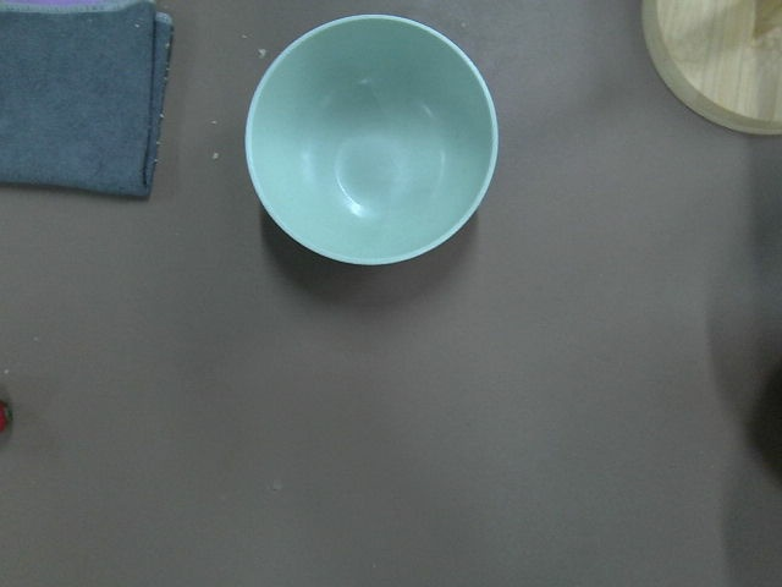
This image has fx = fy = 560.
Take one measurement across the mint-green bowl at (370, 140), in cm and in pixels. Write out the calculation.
Physical span ≈ 13.4 cm
Edge pixels: (246, 139), (497, 139)
Span in pixels = 497 - 246 = 251 px
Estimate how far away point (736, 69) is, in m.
0.337
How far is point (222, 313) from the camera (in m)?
0.358
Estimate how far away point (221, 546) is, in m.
0.352
